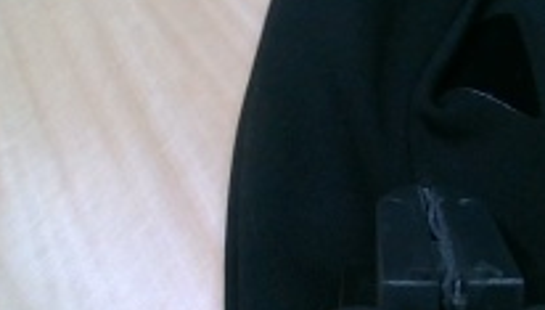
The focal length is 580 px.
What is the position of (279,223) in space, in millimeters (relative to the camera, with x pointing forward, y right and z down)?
(101, 1, 12)

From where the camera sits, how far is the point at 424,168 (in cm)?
10.5

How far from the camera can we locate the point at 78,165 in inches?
5.70

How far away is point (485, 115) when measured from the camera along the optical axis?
107mm

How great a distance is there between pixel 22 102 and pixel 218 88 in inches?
1.98

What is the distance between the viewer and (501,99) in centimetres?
10.8

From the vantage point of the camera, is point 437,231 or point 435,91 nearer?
point 437,231

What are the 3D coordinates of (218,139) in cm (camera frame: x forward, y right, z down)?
(13.9, -1.2, -0.3)

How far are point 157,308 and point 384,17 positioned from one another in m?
0.08

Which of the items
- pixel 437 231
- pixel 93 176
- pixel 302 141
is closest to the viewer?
pixel 437 231

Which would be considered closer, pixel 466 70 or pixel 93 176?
pixel 466 70

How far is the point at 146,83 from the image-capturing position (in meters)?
0.15

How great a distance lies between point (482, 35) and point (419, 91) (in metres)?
0.02

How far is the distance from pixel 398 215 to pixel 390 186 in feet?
0.05

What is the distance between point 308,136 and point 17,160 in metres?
0.08

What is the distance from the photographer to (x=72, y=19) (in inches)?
6.61

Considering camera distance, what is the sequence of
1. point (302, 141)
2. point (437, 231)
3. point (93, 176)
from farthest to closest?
point (93, 176), point (302, 141), point (437, 231)

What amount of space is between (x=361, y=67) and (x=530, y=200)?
0.149 feet

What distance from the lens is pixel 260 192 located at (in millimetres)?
106

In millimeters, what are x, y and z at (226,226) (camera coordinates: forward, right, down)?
(117, -9, 14)

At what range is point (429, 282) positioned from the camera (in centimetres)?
7.0

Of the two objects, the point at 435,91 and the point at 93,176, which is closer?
the point at 435,91

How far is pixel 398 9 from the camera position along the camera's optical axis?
5.14 inches
